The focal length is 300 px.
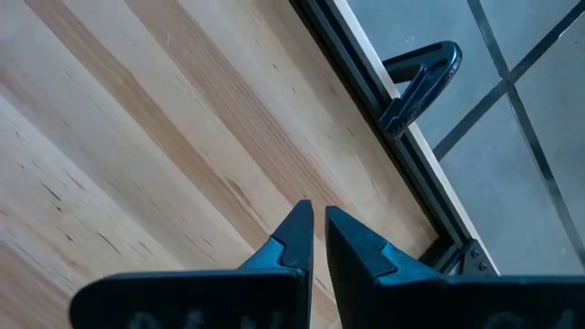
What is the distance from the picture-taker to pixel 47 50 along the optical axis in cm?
17.3

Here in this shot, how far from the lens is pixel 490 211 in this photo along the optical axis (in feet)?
5.355

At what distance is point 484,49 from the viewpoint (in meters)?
1.492

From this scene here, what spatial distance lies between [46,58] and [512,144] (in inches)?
78.68

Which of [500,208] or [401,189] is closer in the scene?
[401,189]

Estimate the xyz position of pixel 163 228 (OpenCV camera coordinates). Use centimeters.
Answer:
(-9.3, 4.3, 20.5)

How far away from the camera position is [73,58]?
0.582 feet

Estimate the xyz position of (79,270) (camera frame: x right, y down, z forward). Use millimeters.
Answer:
(-139, 67, 188)

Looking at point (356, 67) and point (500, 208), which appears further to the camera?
point (500, 208)

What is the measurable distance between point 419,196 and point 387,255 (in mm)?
241

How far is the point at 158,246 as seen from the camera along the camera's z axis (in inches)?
8.07

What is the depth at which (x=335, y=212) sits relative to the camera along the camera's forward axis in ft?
0.319

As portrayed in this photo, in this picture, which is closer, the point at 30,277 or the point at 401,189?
the point at 30,277

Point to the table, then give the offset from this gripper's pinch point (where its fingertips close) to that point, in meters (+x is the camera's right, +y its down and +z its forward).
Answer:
[314, 215], offset (-0.005, -0.003, -0.017)

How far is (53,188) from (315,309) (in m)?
0.213

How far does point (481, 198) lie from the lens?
1.592m

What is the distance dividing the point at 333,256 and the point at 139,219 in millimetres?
160

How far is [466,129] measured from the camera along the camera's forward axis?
149.7 cm
